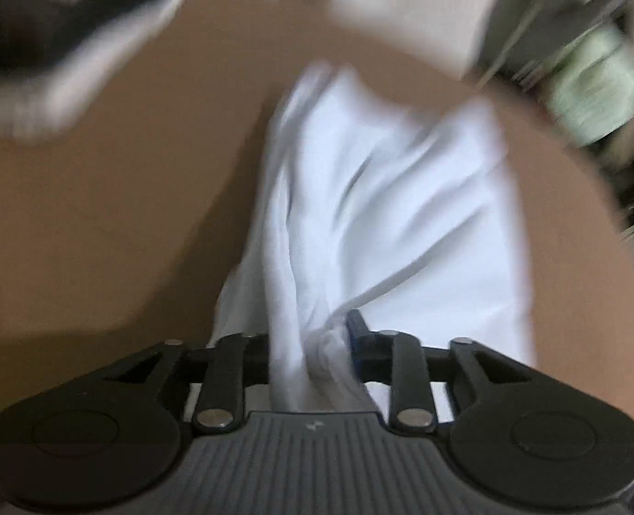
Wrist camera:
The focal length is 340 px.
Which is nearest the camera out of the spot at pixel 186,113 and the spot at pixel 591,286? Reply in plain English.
Pretty sure it's the spot at pixel 186,113.
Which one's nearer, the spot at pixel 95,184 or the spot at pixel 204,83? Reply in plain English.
The spot at pixel 95,184 is nearer.
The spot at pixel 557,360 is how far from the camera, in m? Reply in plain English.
Around 0.275 meters.
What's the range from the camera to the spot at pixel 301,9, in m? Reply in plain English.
Looks like 0.506 meters.
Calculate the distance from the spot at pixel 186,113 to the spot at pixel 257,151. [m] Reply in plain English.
The distance is about 0.076 meters.
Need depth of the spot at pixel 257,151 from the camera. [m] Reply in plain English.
Somewhere near 0.271 meters.
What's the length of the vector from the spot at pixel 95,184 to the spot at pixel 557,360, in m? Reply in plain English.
Looks like 0.437 meters.
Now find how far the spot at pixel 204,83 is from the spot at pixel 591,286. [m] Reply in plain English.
My estimate is 0.562 meters.
